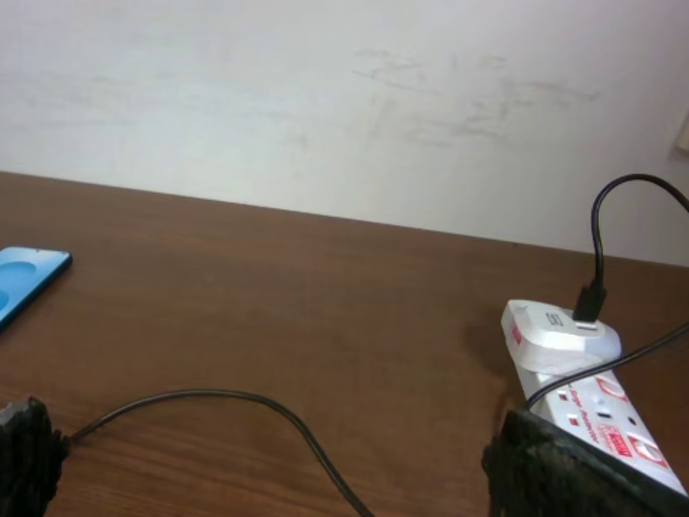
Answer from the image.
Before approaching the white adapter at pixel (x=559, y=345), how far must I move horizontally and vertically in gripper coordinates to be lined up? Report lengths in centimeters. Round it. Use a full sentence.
The alignment correction needed for the white adapter at pixel (x=559, y=345) in gripper coordinates is 20 cm to the right and 12 cm down.
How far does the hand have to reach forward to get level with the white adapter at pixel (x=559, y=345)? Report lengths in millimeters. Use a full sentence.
In the pointing direction, the distance still to close between the jaws and the white adapter at pixel (x=559, y=345) is 202 mm.
